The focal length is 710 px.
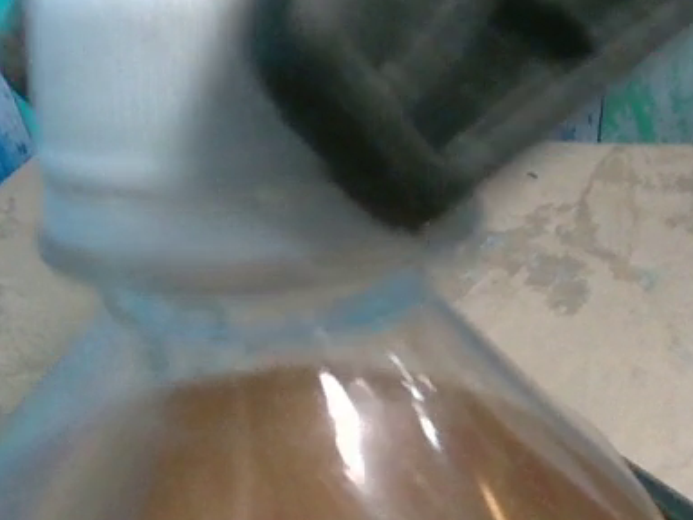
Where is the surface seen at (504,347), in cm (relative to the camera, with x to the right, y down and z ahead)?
(9.3, 5.2, 42.8)

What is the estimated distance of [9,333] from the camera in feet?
1.602

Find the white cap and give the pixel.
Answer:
(132, 60)

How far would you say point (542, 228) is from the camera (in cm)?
52.2

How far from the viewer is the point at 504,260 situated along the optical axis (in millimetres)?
495

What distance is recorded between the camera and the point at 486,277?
48.2 cm

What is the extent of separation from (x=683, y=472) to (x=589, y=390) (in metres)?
0.062

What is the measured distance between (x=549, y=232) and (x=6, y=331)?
1.300 feet

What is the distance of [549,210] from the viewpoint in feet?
1.765

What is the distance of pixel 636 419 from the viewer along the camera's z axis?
37.7 centimetres

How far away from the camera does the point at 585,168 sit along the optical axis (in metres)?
0.580

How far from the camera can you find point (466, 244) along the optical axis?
51.5 cm

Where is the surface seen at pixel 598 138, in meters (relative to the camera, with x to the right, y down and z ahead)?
(0.233, -0.114, 0.673)

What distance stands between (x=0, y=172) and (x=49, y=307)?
270 millimetres
